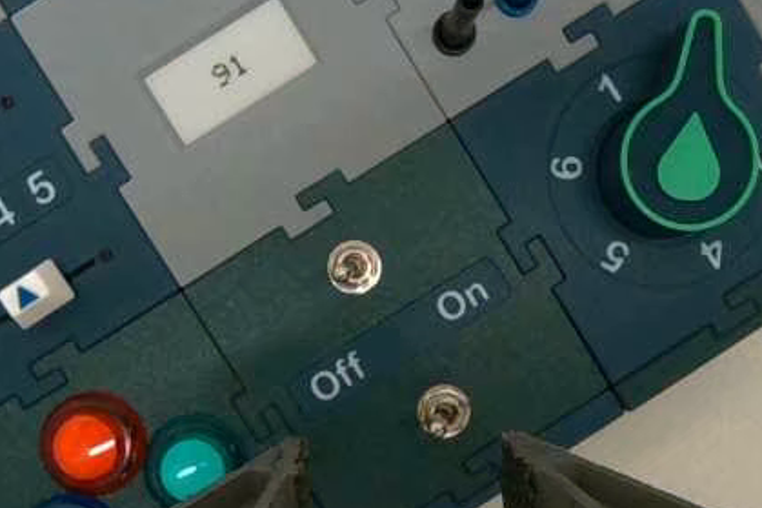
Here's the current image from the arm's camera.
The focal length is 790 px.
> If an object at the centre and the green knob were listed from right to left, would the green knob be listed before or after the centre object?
Before.
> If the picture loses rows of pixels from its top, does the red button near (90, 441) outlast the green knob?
Yes.
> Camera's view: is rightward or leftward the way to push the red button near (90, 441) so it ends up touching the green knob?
Rightward.
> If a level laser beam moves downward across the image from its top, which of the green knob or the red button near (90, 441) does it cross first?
The green knob.
